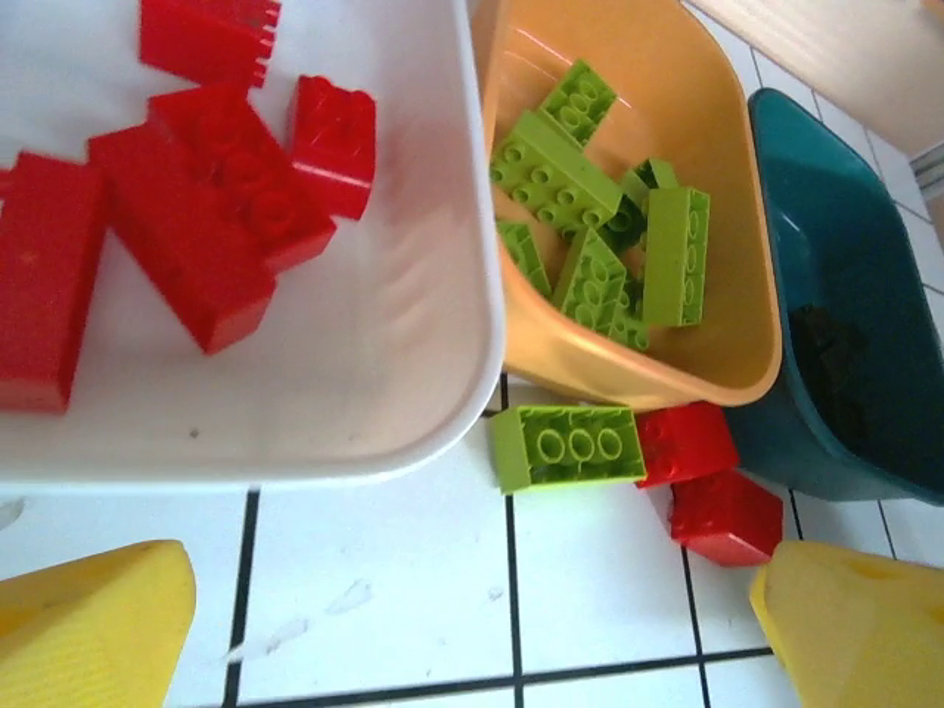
Is the red lego at (53, 207) a place that the lime green brick at (539, 168) reaches by moving closer to the camera or farther from the camera?
1: closer
2: farther
1
Does the red lego at (53, 207) need moving right or left to be centred horizontally in the frame?
1: right
2: left
1
which direction does the lime green brick at (539, 168) need to be dragged to reach the red lego at (53, 207), right or left?
1: left
2: right
1
Quick one: the lime green brick at (539, 168) wider than 8.4 cm?
1: No
2: Yes
1
